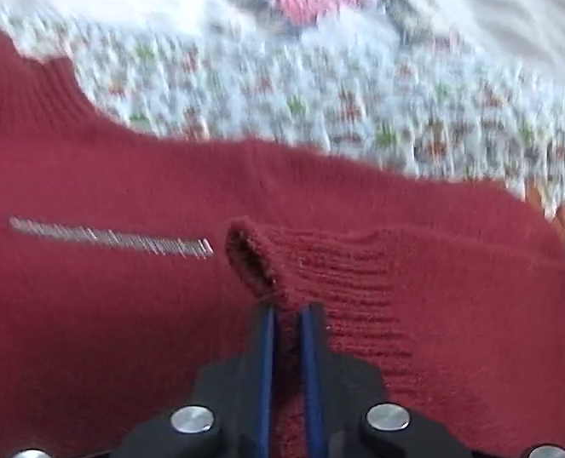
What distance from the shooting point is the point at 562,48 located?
0.645 metres

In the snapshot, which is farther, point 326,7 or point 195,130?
point 326,7

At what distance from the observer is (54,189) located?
0.217 metres

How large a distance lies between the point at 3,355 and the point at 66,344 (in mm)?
22

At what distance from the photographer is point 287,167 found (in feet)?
0.934

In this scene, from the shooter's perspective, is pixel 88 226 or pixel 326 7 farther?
pixel 326 7

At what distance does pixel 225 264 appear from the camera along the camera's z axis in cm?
20.8

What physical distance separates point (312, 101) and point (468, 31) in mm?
400

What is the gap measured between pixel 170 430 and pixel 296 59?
34.0 centimetres

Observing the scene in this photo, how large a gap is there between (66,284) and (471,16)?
2.129 ft

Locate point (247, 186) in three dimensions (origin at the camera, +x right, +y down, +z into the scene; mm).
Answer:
(-18, -21, 266)

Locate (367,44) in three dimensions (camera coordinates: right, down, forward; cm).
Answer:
(9.3, -20.0, 54.0)

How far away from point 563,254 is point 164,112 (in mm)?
276

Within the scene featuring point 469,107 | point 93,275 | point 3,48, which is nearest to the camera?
point 93,275

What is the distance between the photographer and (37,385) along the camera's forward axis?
0.500 feet

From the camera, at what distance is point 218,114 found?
33.4cm

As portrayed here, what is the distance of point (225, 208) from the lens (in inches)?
9.63

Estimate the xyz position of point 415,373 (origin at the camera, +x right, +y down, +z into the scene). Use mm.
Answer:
(52, 57, 196)

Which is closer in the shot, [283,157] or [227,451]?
[227,451]

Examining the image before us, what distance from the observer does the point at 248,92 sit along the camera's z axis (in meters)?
0.347

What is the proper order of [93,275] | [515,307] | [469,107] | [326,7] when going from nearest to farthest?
1. [93,275]
2. [515,307]
3. [469,107]
4. [326,7]

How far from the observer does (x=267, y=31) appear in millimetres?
527

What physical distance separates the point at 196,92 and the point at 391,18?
32.6cm
